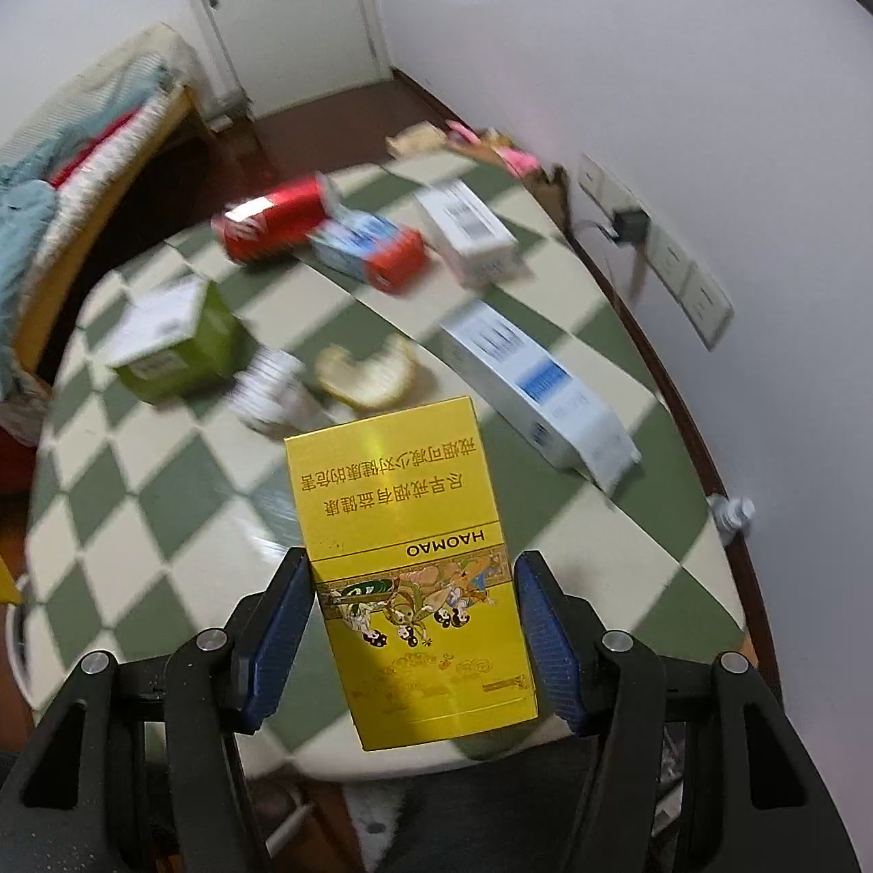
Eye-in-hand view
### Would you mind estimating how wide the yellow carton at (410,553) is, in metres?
0.053 m

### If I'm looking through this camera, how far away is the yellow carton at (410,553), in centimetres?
11.0 cm from the camera.

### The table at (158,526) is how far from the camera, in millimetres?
Approximately 262 mm.

